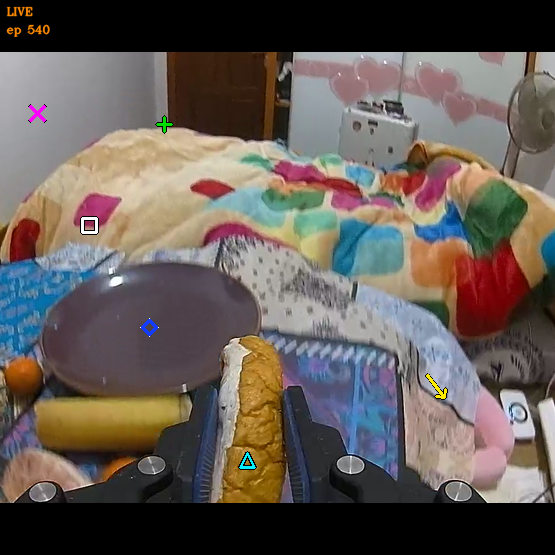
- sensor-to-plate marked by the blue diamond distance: 30.0 centimetres
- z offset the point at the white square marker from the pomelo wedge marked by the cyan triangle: 50.1 centimetres
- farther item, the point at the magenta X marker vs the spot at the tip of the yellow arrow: The point at the magenta X marker
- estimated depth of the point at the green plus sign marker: 260.2 centimetres
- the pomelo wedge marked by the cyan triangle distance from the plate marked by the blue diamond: 23.7 centimetres
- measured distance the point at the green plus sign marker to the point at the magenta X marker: 138.5 centimetres
